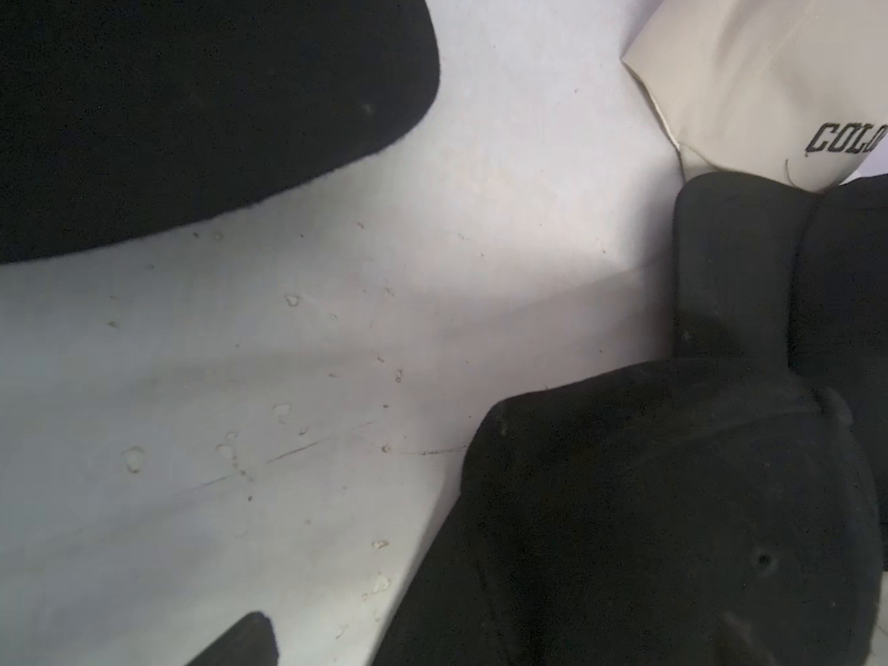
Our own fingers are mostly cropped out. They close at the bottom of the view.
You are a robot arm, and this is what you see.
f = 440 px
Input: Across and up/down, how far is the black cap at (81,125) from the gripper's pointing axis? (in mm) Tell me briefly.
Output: It's 82 mm to the left and 92 mm up.
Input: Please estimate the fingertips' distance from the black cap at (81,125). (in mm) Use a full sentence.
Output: The black cap at (81,125) sits 128 mm from the gripper's fingertips.
